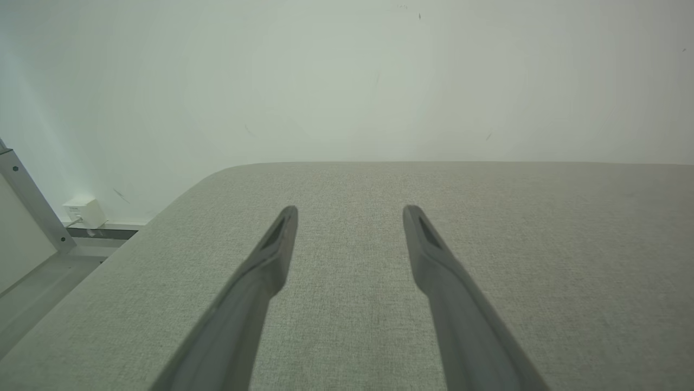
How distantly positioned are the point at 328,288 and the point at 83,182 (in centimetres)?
96.7

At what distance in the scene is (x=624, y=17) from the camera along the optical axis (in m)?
0.48

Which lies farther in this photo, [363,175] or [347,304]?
[363,175]

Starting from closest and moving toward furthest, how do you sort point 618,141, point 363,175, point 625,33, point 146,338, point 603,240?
point 146,338
point 603,240
point 363,175
point 625,33
point 618,141

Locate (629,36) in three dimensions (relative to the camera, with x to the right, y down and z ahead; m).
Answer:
(0.577, -0.350, 0.499)

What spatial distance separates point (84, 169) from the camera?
74.9 cm

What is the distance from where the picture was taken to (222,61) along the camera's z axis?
0.59 metres

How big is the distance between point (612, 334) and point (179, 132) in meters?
0.86

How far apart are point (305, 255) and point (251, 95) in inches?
19.81

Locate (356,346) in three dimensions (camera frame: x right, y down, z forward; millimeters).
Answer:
(6, 106, 200)

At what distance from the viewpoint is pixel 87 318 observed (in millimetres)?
233

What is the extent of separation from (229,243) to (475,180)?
35.2cm

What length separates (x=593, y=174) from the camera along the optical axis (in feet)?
1.36

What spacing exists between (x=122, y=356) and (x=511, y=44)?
76.5 cm

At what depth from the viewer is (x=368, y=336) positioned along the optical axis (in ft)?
0.67

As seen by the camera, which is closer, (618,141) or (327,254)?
(327,254)

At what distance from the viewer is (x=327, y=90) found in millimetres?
606

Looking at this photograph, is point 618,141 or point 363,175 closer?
point 363,175

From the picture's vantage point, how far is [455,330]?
6.7cm

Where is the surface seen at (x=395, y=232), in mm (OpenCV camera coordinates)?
(53, 28, 294)

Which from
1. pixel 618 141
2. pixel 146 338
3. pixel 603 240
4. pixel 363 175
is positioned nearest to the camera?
pixel 146 338

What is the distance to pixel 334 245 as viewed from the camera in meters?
0.28

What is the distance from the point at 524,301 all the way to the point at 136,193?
0.97 m
